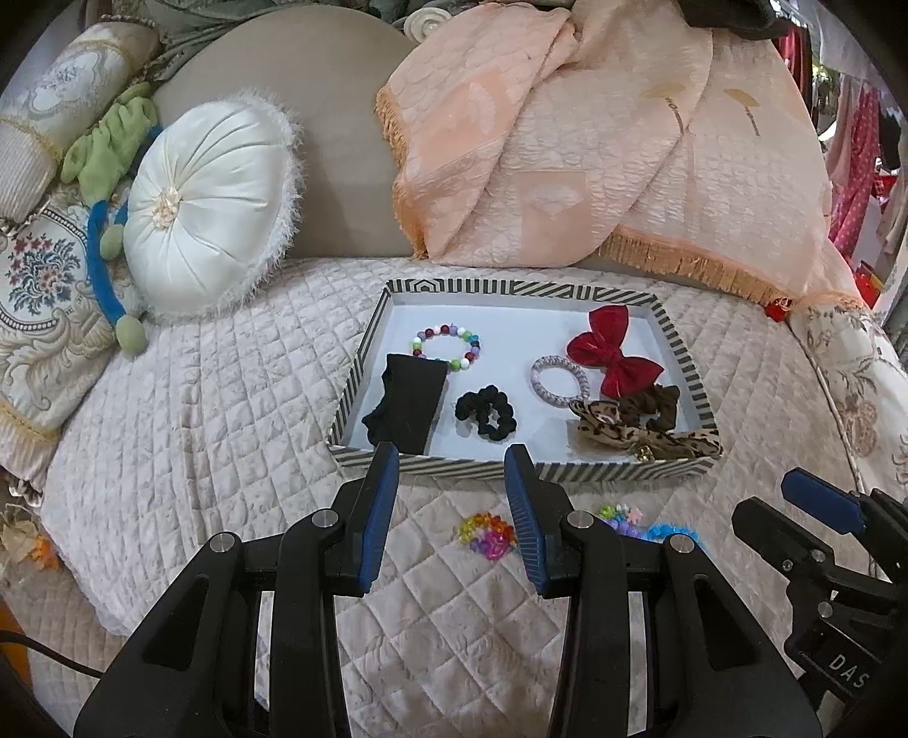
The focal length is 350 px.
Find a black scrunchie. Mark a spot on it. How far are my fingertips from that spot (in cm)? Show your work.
Where the fingertips would meet: pixel (448, 463), depth ≈ 13.1 cm
Black scrunchie: pixel (487, 412), depth ≈ 29.7 cm
Ahead = object depth - fingertip depth = 29.7 - 13.1 = 16.6 cm
Right of the fingertips ≈ 3.2 cm
Down from the fingertips ≈ -0.1 cm
Distance = √(ahead² + right² + down²) = √(16.6² + 3.2² + (-0.1)²) = 16.9 cm
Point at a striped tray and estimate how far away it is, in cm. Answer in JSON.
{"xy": [492, 468], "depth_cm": 24.0}
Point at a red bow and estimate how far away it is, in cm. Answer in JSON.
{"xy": [610, 355], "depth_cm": 32.0}
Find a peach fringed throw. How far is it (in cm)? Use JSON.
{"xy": [596, 142], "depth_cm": 35.0}
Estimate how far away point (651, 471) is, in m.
0.234
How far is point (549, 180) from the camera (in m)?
0.394
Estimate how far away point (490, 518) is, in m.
0.236
